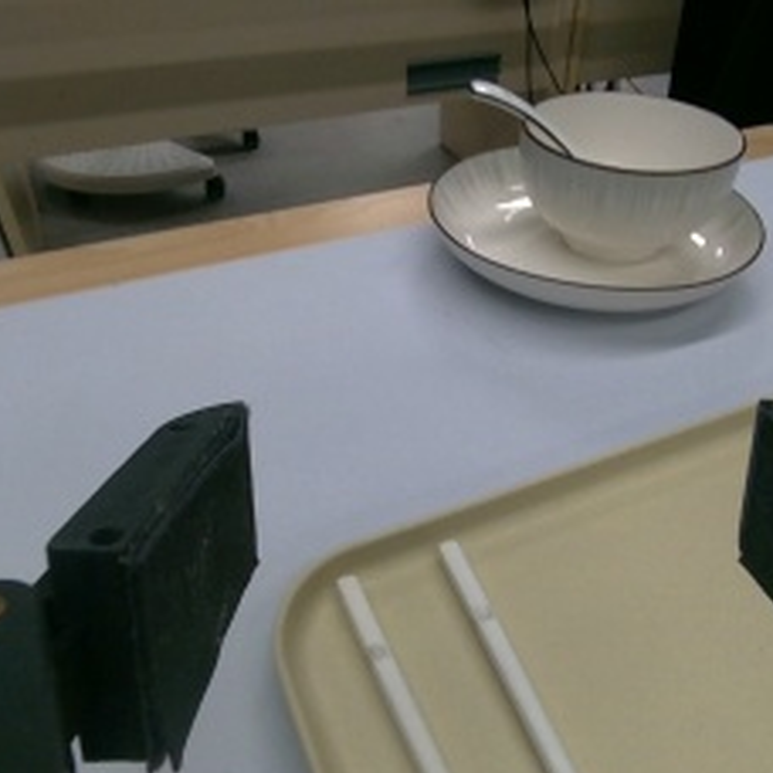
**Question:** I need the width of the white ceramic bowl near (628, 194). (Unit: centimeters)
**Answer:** 10.2 cm

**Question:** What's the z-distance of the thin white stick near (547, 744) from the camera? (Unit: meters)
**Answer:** 0.200 m

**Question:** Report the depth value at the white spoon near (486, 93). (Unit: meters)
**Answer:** 0.369 m

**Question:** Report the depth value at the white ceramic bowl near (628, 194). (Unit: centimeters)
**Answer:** 34.3 cm

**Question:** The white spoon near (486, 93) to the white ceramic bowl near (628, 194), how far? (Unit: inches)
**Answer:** 3.6 in

